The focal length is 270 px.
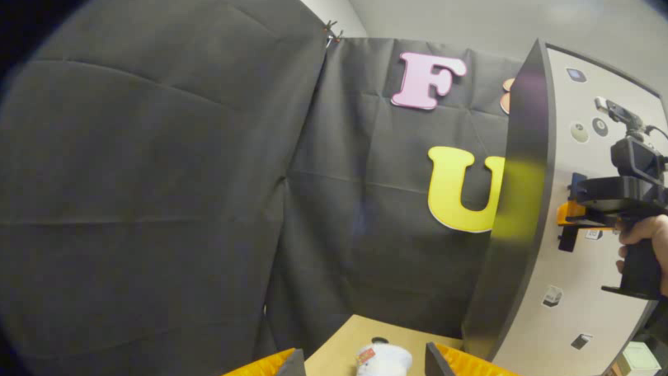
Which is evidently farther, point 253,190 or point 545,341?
point 253,190

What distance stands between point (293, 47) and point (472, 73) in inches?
30.98

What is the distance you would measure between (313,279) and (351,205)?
0.36 meters

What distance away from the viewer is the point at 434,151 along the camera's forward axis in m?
0.91

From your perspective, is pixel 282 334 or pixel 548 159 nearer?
pixel 548 159

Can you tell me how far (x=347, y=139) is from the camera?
1.02m

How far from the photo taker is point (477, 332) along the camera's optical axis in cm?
45.4

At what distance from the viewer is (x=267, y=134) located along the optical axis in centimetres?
93.8

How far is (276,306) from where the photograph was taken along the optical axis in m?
1.00

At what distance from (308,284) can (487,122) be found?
40.02 inches

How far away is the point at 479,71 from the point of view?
947 mm

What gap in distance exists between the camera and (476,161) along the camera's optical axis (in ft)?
2.81

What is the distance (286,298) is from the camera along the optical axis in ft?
3.26

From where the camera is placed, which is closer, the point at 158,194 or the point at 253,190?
the point at 158,194

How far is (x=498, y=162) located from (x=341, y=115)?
0.64 meters

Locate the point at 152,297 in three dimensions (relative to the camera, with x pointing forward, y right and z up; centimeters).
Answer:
(57.4, -54.7, -33.2)

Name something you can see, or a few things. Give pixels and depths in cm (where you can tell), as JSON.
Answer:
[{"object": "small white bottle", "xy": [382, 369], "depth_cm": 44.2}, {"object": "cabinet", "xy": [585, 307]}]

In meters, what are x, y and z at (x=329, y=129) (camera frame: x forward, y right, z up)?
(1.038, -0.022, 0.270)
